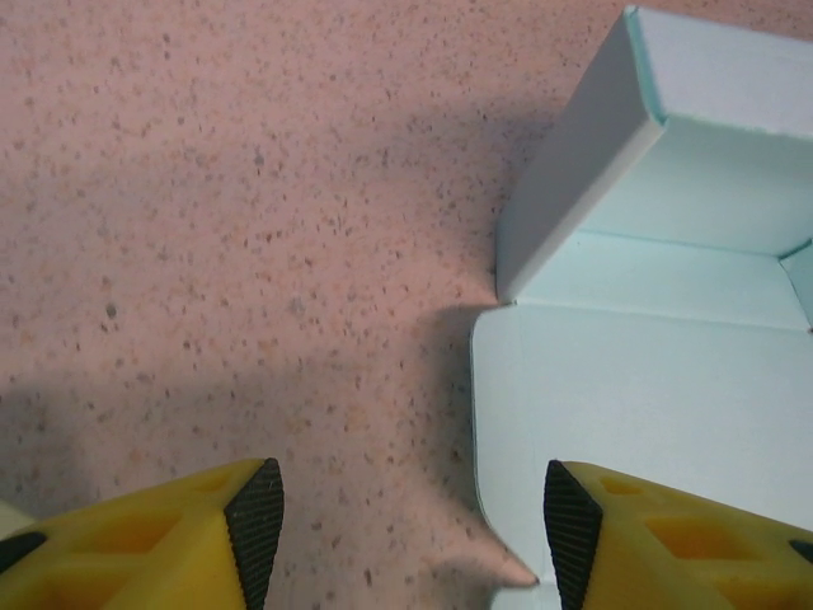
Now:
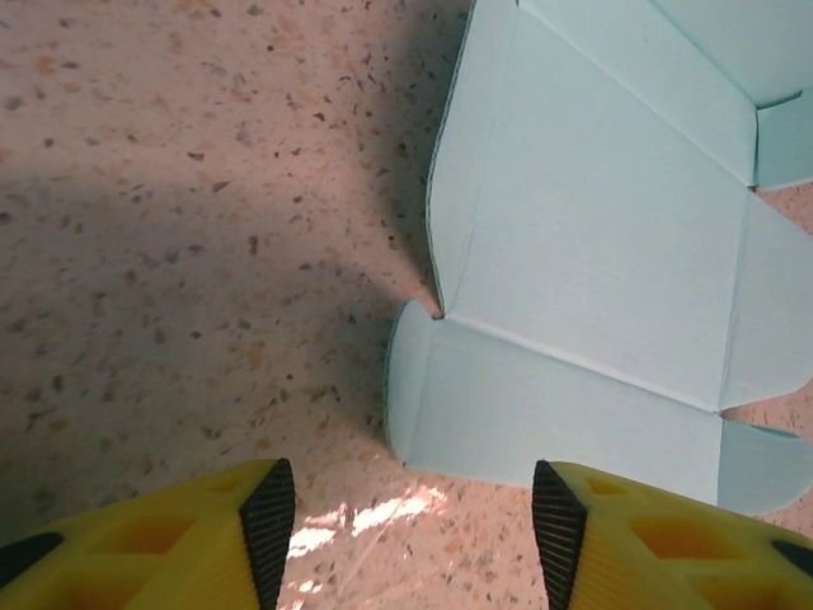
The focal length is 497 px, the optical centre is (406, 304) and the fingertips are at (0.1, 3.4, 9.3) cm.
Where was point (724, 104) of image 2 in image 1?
[742, 275]
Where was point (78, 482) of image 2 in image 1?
out of view
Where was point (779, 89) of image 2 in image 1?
[790, 240]
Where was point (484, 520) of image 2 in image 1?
out of view
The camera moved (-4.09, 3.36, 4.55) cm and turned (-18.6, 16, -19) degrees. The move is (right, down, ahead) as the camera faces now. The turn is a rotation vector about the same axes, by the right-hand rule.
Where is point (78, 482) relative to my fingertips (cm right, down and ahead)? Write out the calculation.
Same point in image 1: out of view, so can't triangulate
Estimated depth ≈ 9.3 cm
Right of the camera = (x - centre x) * depth / focal length = (78 - 406) * 9.3 / 497 = -6.1 cm
Down from the camera = (y - centre y) * depth / focal length = (482 - 304) * 9.3 / 497 = 3.3 cm
Offset = (right, down, depth) - fingertips = (-6.1, 3.3, 9.3) - (0.1, 3.4, 9.3) = (-6.2, -0.1, 0.0) cm
If I closed now, would that point be between the fingertips? no
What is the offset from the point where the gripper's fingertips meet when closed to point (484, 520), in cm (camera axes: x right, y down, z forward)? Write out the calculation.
Same point in image 1: out of view, so can't triangulate
Estimated depth ≈ 14.0 cm
Right of the camera = (x - centre x) * depth / focal length = (484 - 406) * 14.0 / 497 = 2.2 cm
Down from the camera = (y - centre y) * depth / focal length = (520 - 304) * 14.0 / 497 = 6.1 cm
Offset = (right, down, depth) - fingertips = (2.2, 6.1, 14.0) - (0.1, 3.4, 9.3) = (2.1, 2.7, 4.7) cm
If I closed now, would that point be between the fingertips? no
